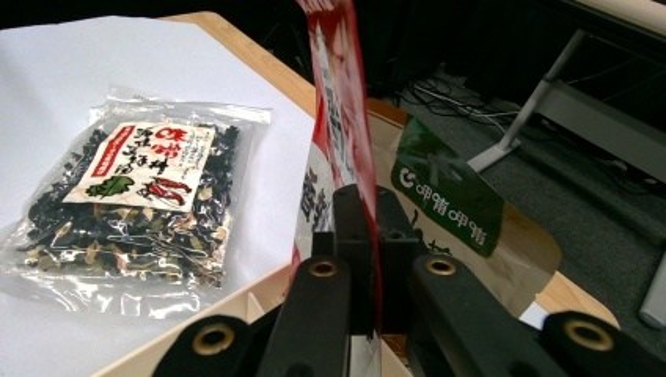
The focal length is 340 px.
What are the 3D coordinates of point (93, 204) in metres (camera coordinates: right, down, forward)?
(-0.195, 0.014, 0.277)

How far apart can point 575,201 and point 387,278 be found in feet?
5.654

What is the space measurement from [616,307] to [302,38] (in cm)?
156.6

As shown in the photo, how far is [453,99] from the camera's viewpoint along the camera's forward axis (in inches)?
73.40

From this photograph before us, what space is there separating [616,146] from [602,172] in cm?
41.1

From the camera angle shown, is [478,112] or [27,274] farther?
[478,112]

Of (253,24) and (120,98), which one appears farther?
(253,24)

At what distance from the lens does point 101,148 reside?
0.324 metres

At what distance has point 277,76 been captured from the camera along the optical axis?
1.733 ft

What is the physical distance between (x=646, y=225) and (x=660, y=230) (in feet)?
0.182

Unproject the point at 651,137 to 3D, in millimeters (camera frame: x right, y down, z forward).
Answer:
(1137, -182, 1212)

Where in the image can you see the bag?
(346, 118)

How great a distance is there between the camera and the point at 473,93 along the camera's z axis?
195.1 centimetres

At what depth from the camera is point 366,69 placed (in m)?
1.620

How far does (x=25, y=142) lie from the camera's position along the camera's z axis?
1.135 feet

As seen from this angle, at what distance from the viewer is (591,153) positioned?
1690mm

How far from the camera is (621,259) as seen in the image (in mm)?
1278
